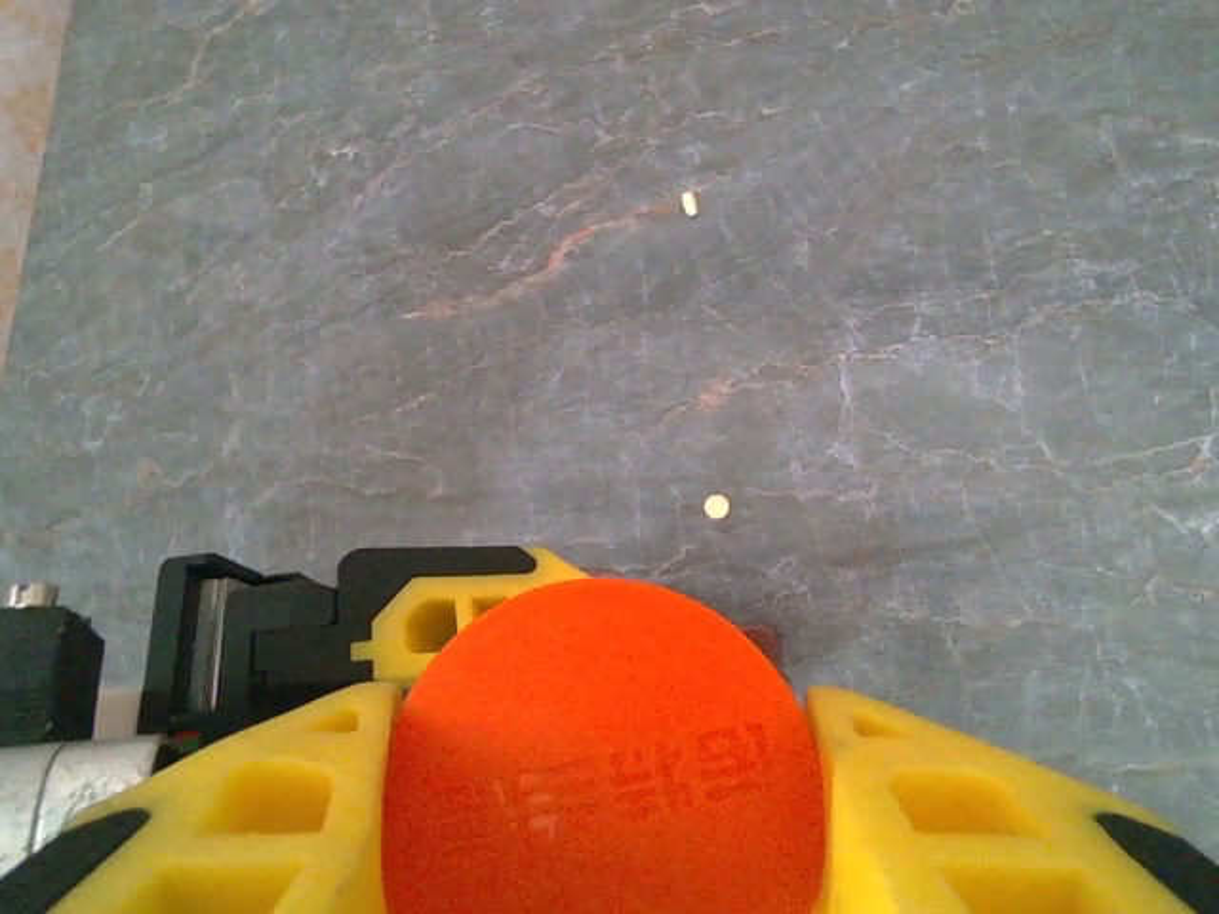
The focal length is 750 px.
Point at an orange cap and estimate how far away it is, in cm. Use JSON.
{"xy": [602, 753], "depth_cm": 7.6}
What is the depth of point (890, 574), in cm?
31.9
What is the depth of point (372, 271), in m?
0.43
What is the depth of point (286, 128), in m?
0.47
